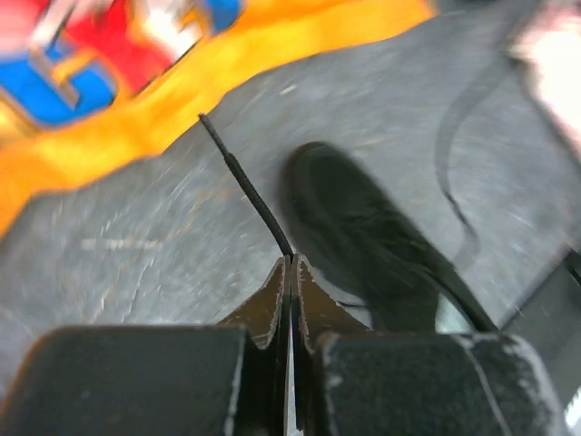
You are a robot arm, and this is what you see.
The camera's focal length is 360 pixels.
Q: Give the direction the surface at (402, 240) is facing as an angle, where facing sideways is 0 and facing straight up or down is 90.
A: 66°
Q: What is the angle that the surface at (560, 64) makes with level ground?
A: 18°
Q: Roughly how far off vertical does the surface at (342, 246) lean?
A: 26°
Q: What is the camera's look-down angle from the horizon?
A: 73°
